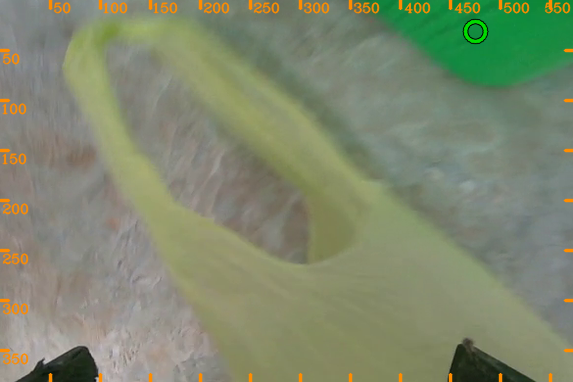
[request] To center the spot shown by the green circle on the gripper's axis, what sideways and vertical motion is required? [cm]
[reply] 7.8 right; 7.6 up
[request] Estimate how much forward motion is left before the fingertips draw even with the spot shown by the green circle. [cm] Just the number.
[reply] 9.4
